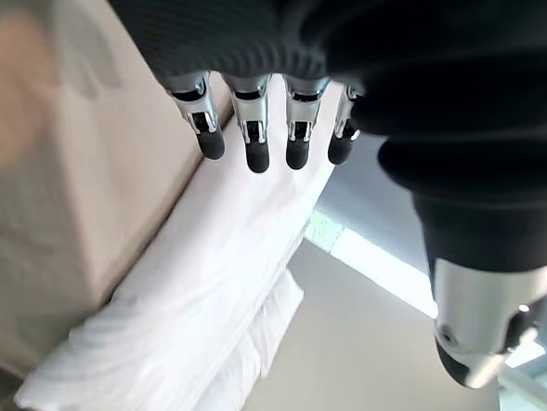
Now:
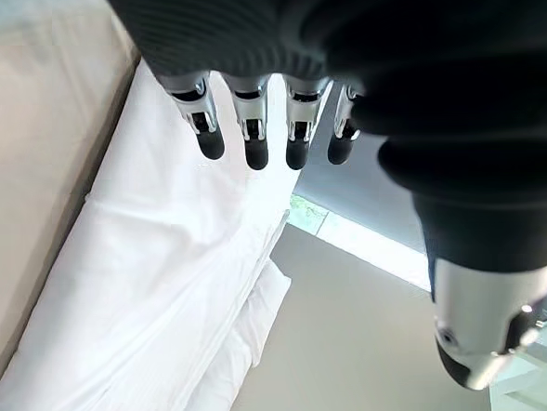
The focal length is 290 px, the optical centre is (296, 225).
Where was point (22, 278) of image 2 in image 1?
[176, 188]
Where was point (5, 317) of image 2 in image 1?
[158, 215]
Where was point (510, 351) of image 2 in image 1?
on the gripper
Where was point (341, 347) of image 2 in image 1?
[349, 359]
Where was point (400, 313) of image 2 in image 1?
[404, 333]
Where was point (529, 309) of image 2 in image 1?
on the gripper
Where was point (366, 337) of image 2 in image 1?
[372, 352]
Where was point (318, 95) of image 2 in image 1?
on the gripper
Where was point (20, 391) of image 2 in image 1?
[158, 272]
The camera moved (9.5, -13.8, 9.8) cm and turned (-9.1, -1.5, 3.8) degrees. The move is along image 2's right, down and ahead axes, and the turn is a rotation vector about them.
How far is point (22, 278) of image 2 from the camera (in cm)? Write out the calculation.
In image 1: (176, 188)
Lens distortion: small
Without the rotation = (176, 188) rotated by (9.1, 1.5, -3.8) degrees = (177, 149)
Shift in x = 177 - 22 = 155 px
Pixels from centre = 177 - 296 = -119 px
Depth = (focal length * move right - pixels from centre * move ahead) / shift = (290 * 9.5 - (-119) * 9.8) / 155 = (2755 - (-1166.2)) / 155 = 3921.2 / 155 = 25.3 cm
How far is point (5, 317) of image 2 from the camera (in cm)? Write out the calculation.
In image 1: (158, 215)
Lens distortion: small
Without the rotation = (158, 215) rotated by (9.1, 1.5, -3.8) degrees = (163, 178)
Shift in x = 163 - 5 = 158 px
Pixels from centre = 163 - 296 = -133 px
Depth = (focal length * move right - pixels from centre * move ahead) / shift = (290 * 9.5 - (-133) * 9.8) / 158 = (2755 - (-1303.4)) / 158 = 4058.4 / 158 = 25.7 cm
